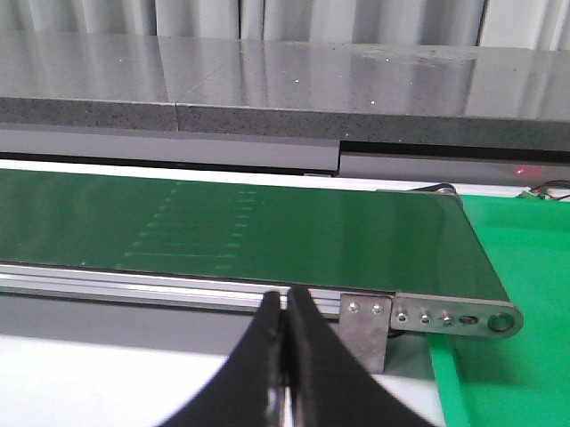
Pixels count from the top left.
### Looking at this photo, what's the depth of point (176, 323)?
About 36.7 cm.

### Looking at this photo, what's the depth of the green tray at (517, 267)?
About 43.0 cm.

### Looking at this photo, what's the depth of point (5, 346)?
About 34.3 cm.

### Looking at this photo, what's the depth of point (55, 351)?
About 34.0 cm.

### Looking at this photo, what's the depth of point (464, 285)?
About 29.7 cm.

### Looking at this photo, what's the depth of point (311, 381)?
About 7.3 cm.

